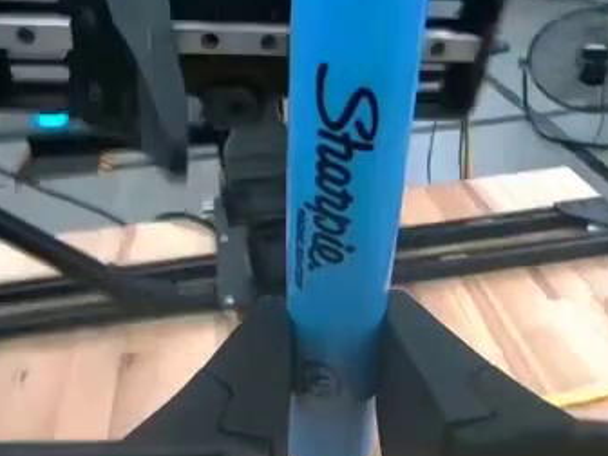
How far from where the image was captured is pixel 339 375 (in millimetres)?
102

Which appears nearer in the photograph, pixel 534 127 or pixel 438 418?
pixel 438 418

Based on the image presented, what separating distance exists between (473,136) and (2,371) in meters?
2.695

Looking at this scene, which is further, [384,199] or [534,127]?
[534,127]

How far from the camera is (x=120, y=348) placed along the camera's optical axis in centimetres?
56.8

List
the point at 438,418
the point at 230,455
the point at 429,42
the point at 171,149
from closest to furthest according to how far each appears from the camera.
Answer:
the point at 230,455 → the point at 438,418 → the point at 171,149 → the point at 429,42

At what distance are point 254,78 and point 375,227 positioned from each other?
0.139 m

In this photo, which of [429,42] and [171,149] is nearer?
[171,149]

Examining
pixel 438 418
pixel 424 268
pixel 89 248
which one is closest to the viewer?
pixel 438 418

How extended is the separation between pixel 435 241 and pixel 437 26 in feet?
1.530

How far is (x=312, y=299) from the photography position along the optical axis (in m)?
0.097

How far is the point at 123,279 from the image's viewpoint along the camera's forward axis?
0.578 m

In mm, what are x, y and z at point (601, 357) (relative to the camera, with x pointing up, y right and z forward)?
(-112, 258, 527)

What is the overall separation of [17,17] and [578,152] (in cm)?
288.7

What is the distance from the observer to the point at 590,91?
2.742 meters

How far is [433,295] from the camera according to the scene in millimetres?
606

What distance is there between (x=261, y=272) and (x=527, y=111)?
2.823m

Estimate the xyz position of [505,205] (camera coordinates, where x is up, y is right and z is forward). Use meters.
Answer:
(0.027, 0.241, 0.721)

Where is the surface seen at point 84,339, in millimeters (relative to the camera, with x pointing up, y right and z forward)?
(-113, -223, 580)

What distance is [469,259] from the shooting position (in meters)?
0.632

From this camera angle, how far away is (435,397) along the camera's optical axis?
6.8 cm

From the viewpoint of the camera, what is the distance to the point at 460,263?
63.2 centimetres
